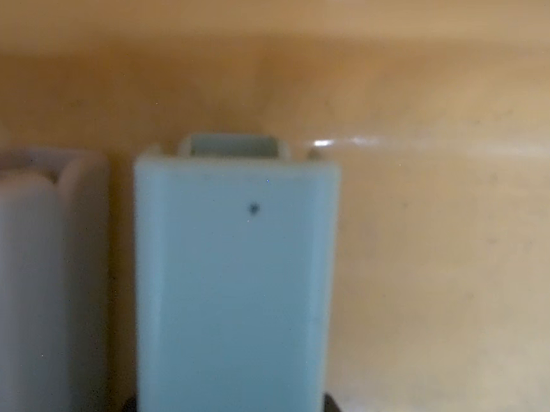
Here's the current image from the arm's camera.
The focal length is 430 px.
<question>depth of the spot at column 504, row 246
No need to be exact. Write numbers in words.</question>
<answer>ten centimetres</answer>
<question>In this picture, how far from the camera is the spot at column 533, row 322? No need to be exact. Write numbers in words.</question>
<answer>eleven centimetres</answer>
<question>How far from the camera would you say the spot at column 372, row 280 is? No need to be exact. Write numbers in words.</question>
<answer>ten centimetres</answer>
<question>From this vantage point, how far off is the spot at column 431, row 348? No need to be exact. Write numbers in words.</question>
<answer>eleven centimetres</answer>
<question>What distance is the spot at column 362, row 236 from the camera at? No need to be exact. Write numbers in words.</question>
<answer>ten centimetres</answer>
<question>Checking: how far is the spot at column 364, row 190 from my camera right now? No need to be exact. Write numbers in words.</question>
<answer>nine centimetres</answer>
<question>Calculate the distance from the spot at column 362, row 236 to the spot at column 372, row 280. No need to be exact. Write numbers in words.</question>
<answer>one centimetre</answer>
